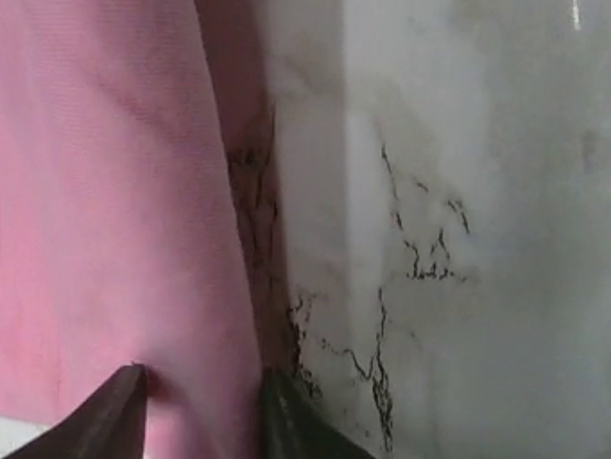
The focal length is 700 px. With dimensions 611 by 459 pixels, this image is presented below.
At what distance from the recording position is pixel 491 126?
0.13 metres

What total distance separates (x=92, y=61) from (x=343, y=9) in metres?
0.05

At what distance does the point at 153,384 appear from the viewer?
0.466ft

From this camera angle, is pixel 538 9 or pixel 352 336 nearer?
pixel 538 9

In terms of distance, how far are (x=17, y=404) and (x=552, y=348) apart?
0.15 meters

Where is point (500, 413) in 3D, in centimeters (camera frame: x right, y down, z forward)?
(3.7, 3.5, 13.4)

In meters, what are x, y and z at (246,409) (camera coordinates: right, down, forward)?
(-0.012, 0.037, 0.141)

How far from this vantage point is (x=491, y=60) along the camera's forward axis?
132 millimetres

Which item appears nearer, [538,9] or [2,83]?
[538,9]

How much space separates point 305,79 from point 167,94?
0.03 m

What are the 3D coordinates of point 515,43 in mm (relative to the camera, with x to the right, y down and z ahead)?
(36, -32, 130)

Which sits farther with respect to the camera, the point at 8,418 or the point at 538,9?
the point at 8,418

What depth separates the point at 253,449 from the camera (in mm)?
143

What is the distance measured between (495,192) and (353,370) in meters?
0.05

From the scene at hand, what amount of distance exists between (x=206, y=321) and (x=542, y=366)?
0.06 meters

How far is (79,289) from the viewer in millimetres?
149

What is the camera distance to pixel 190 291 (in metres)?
0.14

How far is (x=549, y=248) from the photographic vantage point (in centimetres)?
12.9

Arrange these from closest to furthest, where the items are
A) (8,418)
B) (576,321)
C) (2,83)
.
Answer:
(576,321)
(2,83)
(8,418)

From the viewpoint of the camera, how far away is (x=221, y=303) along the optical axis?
0.14 m

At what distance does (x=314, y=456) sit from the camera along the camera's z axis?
0.09m

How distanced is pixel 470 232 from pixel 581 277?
0.02 meters

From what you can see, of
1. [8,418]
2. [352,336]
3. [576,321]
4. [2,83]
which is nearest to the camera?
[576,321]
